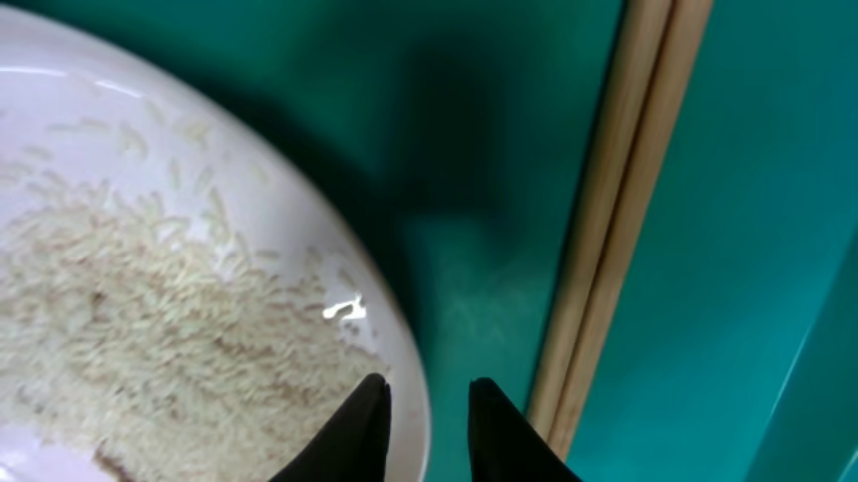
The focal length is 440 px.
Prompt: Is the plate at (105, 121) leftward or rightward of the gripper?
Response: Left, as far as I can tell.

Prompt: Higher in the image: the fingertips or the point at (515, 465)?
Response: In the image, the fingertips appear higher than the point at (515, 465).

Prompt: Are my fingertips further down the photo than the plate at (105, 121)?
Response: Yes.

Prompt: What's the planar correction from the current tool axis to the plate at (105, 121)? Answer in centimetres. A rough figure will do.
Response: It's 7cm left and 5cm up in the gripper's frame.

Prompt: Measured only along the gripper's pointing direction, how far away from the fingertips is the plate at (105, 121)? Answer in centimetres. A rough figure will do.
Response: 3cm forward.

